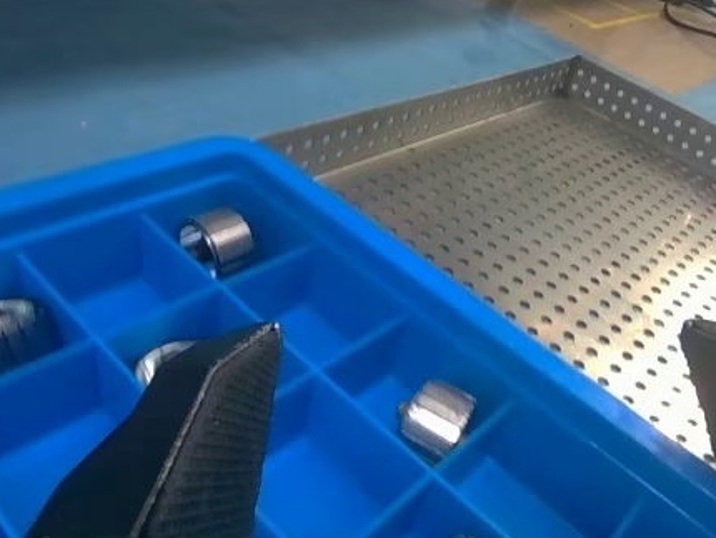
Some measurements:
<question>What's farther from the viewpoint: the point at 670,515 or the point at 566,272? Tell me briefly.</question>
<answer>The point at 566,272 is farther.</answer>
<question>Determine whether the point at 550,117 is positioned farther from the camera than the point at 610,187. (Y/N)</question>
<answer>Y.</answer>
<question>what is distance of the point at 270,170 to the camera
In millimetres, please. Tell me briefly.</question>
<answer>About 297 mm.</answer>
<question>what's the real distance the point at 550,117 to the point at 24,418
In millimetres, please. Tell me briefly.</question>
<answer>About 470 mm.</answer>
